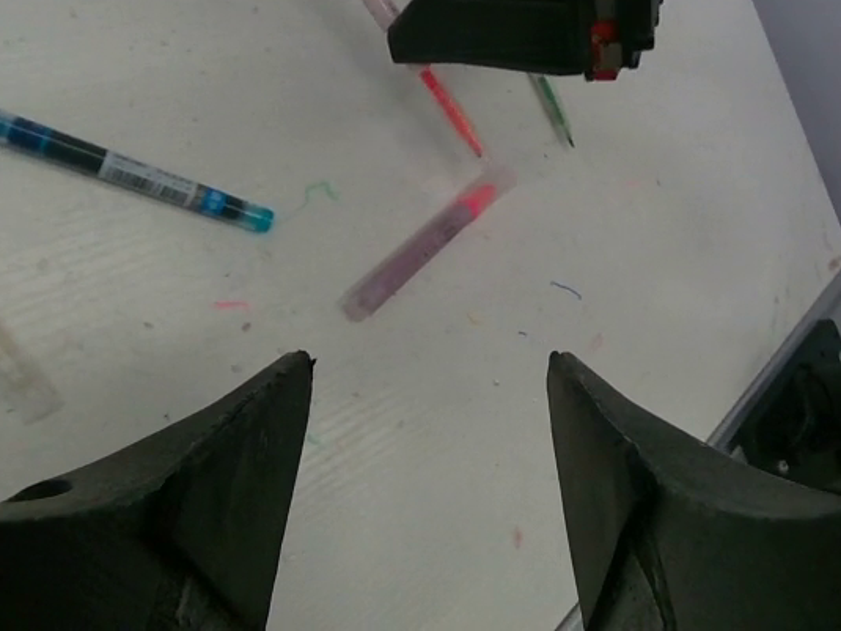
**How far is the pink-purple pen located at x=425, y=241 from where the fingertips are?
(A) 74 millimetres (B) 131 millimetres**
(B)

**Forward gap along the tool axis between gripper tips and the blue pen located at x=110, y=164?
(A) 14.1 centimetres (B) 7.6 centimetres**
(B)

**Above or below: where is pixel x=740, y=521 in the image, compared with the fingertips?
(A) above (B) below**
(B)

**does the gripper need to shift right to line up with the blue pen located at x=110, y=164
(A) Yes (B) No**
(B)

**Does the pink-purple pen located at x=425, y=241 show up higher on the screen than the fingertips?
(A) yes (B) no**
(A)

